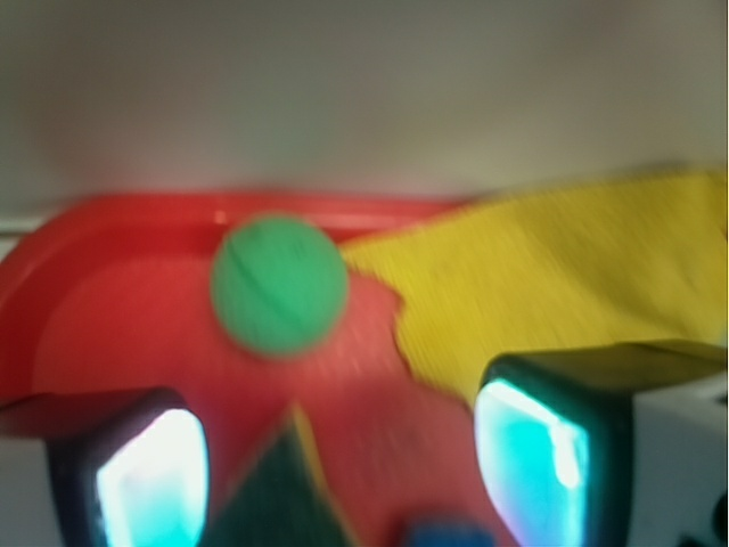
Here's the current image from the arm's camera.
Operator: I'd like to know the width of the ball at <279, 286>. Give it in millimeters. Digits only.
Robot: 38
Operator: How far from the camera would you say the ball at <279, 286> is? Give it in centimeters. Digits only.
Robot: 9.7
